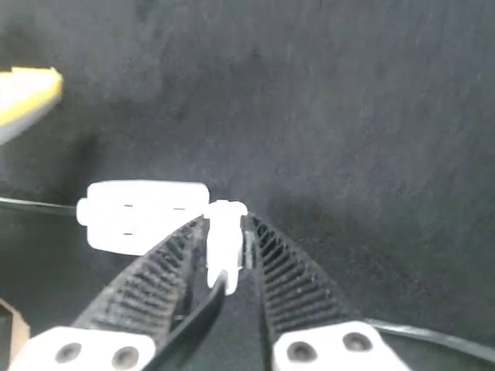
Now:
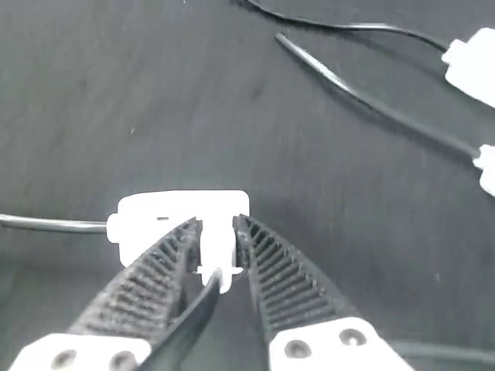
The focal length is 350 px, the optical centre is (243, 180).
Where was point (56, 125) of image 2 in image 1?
out of view
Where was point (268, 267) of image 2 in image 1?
on the gripper
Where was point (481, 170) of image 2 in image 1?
out of view
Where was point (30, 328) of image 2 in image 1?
[188, 150]
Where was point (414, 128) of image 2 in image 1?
out of view
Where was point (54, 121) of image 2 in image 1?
out of view
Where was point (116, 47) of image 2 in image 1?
out of view
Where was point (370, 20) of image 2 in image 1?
out of view
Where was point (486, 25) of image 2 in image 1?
out of view
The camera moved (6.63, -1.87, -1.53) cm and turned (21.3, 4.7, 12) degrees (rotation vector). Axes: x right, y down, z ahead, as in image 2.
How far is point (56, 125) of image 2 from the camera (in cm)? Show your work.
Same point in image 1: out of view, so can't triangulate
Estimated depth: about 19.6 cm
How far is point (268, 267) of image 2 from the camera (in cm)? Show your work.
Same point in image 1: it moves with the camera, so can't triangulate
Estimated depth: about 10.3 cm
